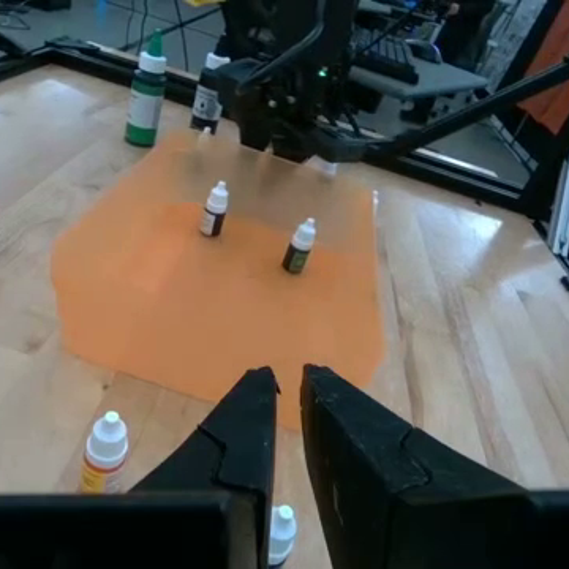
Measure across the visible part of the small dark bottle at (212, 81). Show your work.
Actual size ≈ 8.9 cm
Endpoints: (202, 129), (218, 55)
Apparent size = √((218 − 202)² + (129 − 55)²) = 76 px
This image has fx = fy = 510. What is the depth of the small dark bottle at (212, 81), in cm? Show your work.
Distance = focal length × actual size ÷ apparent size = 510 × 8.9 ÷ 76 = 59.7 cm
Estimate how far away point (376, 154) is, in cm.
73.2
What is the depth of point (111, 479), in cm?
23.7
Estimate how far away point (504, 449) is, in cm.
33.6
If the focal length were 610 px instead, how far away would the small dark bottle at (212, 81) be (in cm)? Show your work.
Distance = focal length × actual size ÷ apparent size = 610 × 8.9 ÷ 76 = 71.4 cm
